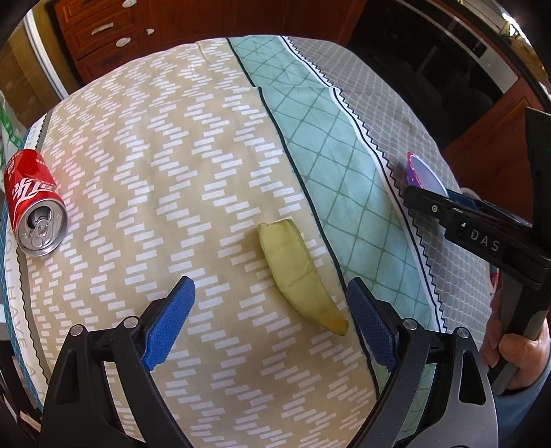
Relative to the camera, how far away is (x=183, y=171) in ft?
0.44

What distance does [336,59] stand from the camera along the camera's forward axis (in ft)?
0.71

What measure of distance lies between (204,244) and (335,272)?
84 millimetres

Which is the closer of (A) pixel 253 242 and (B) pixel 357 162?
(A) pixel 253 242

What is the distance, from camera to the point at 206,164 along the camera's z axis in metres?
0.14

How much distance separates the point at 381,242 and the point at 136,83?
0.921 ft

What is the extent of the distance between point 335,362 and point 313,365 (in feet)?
0.05

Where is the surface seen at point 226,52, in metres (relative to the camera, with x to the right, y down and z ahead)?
(-0.055, -0.199, 0.182)

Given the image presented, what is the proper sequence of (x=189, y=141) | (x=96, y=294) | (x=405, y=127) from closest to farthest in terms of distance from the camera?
(x=96, y=294) < (x=189, y=141) < (x=405, y=127)

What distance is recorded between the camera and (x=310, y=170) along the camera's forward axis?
14.9cm

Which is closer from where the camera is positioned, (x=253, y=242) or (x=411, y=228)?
(x=253, y=242)

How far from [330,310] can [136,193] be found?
0.489 feet

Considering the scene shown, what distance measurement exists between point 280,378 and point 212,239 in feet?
0.32

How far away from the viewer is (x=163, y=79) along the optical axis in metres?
0.16

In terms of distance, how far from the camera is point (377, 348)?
7.0cm

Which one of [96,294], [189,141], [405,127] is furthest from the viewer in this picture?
[405,127]

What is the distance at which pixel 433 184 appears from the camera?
0.506 ft

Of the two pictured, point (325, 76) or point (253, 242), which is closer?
point (253, 242)

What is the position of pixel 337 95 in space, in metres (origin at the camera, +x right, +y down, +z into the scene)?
(0.065, -0.132, 0.184)

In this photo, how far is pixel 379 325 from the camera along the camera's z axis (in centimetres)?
7.3

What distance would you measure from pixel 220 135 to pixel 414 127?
0.714ft

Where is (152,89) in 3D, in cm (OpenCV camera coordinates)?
(-12.1, -13.3, 15.3)

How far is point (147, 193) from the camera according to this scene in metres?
0.12
